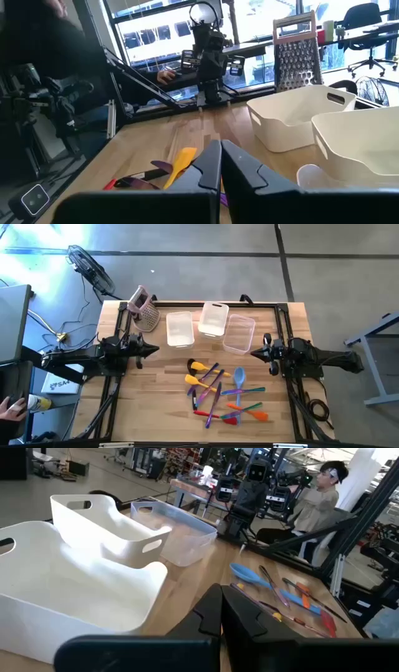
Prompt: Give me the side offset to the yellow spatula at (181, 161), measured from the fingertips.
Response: Left: 2.2 in

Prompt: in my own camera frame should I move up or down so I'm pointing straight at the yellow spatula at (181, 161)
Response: Down

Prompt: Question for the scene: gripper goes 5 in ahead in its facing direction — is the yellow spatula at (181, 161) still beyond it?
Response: Yep

